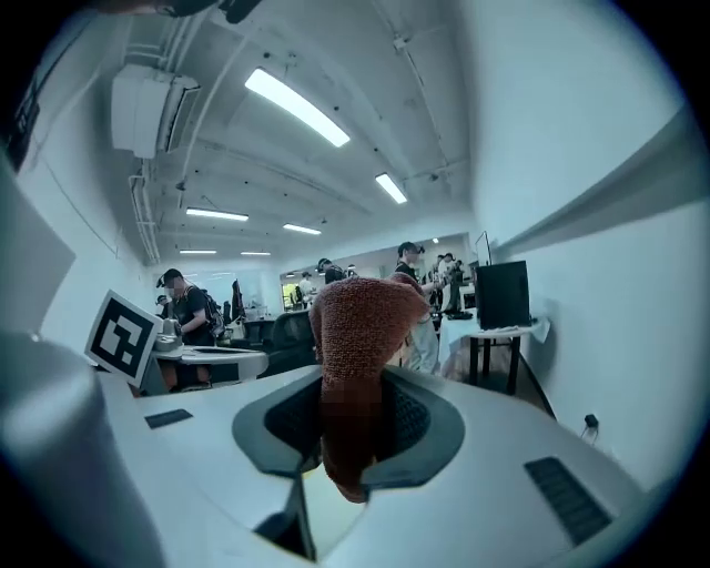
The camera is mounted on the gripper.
From the viewpoint of this photo, the surface at (x=280, y=184) is 3.35 m away.
The surface at (x=435, y=233) has a depth from the camera of 4.11 m.
Between the surface at (x=436, y=236) and the surface at (x=266, y=259), the greater distance from the camera belongs to the surface at (x=266, y=259).
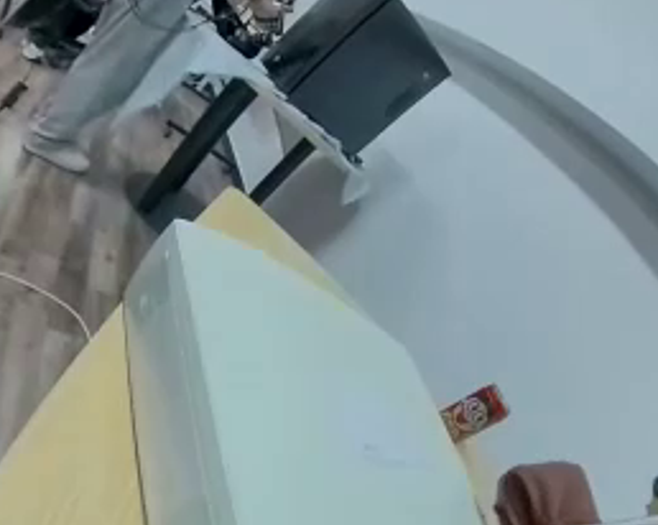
From the viewpoint of this photo, the surface at (x=98, y=398) is 0.14 m away.
The surface at (x=149, y=192) has a depth from the camera of 1.62 m.
Between the surface at (x=608, y=330) and the surface at (x=149, y=421), the greater distance from the camera belongs to the surface at (x=608, y=330).
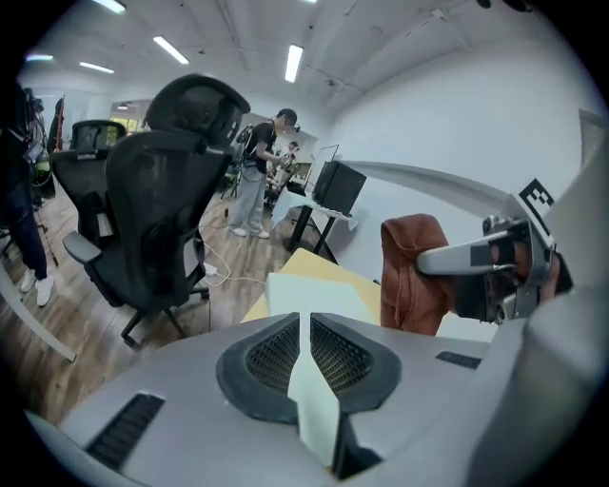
From the viewpoint of this photo, the surface at (x=315, y=329) is 0.10 m away.
The surface at (x=330, y=132) has a depth from the camera of 3.41 m.
Between the surface at (x=349, y=349) and the surface at (x=374, y=141), the greater distance from the camera belongs to the surface at (x=374, y=141).
